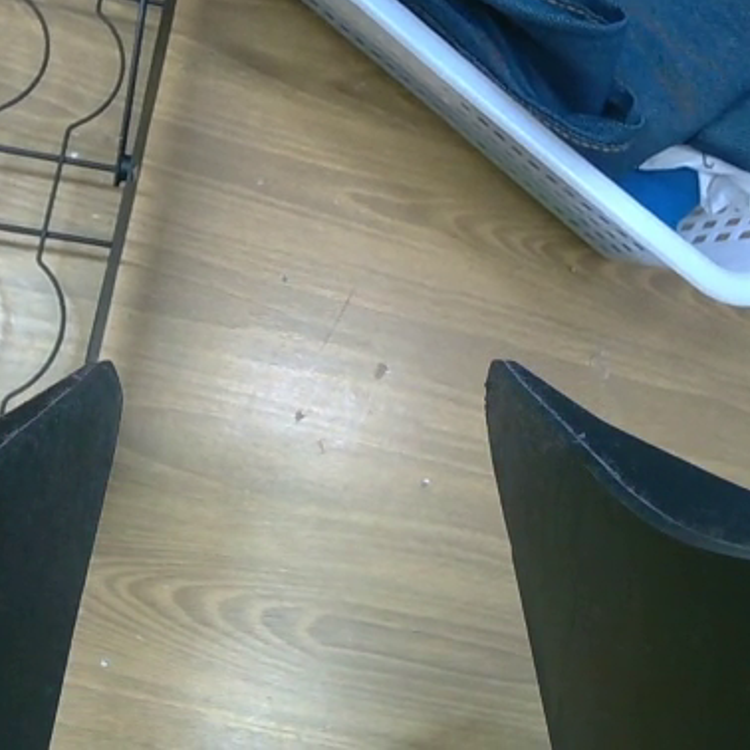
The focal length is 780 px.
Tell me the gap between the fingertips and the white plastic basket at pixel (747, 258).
about 275 millimeters
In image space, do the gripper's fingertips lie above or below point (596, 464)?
above
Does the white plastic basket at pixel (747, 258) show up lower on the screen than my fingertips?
no
